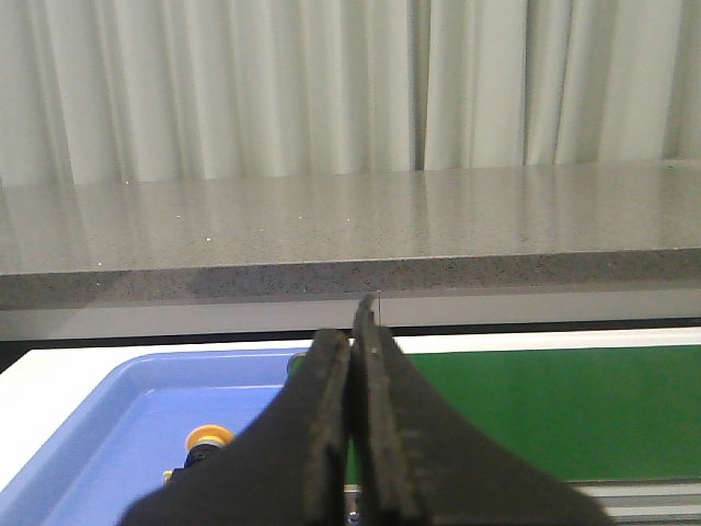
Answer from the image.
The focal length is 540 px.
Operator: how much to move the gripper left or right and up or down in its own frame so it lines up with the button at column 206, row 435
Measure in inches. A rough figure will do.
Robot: left 4 inches, then down 8 inches
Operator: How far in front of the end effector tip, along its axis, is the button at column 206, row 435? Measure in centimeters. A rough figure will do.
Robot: ~24 centimeters
